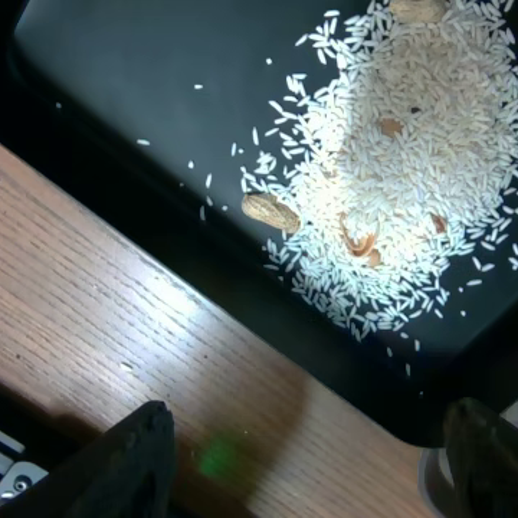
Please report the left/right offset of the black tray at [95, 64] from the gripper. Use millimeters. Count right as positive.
-89

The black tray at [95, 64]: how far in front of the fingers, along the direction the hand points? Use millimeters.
143

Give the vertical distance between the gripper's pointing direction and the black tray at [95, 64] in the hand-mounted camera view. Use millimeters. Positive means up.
60

